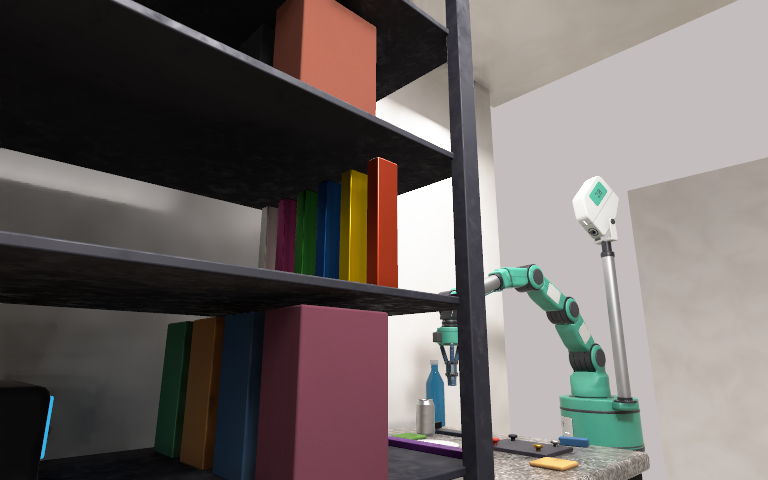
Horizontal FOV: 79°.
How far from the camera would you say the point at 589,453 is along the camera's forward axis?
1342 millimetres

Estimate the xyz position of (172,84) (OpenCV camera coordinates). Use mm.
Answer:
(-372, -273, 821)

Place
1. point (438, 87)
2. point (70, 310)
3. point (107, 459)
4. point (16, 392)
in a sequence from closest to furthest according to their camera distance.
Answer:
point (16, 392) < point (107, 459) < point (70, 310) < point (438, 87)

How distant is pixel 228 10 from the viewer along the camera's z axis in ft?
3.708

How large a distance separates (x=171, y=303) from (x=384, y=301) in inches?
18.39

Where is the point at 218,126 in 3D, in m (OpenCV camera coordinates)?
(-0.343, -0.236, 0.969)

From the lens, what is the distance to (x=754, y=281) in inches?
153.42

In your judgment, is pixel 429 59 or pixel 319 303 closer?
pixel 319 303

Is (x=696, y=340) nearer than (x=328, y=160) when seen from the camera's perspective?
No

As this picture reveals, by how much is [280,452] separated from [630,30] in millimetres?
2609

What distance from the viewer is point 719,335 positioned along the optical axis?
13.143ft

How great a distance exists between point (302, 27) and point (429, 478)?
93.5cm

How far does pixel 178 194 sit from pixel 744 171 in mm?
4633

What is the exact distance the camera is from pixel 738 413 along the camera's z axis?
12.548 feet

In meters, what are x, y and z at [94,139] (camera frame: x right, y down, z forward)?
(-0.637, -0.221, 1.027)

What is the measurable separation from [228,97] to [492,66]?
7.146 feet

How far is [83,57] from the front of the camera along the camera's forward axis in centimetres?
74.7

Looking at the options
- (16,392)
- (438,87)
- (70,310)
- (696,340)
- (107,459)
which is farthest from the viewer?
(696,340)

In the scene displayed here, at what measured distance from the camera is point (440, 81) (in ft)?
8.434

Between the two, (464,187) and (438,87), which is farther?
(438,87)

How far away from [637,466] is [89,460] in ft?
4.508

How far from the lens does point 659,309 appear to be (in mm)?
4371

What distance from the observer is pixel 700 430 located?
13.084 feet
